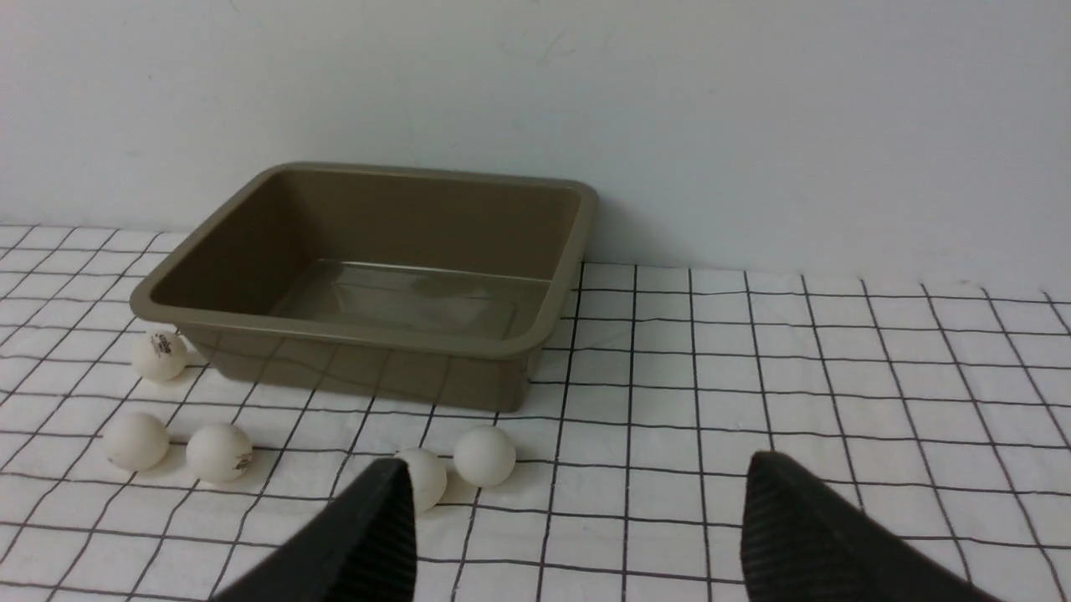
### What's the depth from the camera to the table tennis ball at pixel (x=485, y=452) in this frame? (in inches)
18.9 inches or so.

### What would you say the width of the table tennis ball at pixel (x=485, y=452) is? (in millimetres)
I'd put it at 38 millimetres.

